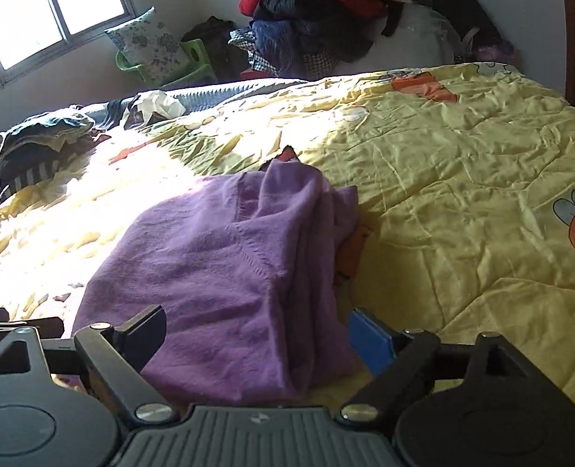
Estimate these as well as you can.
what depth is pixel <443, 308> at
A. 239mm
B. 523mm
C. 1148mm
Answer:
A
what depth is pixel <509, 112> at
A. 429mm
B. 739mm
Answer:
A
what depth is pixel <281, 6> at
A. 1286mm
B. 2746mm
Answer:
A
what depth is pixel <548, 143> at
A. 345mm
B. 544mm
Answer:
A
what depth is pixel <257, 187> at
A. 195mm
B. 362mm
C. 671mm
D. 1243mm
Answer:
B
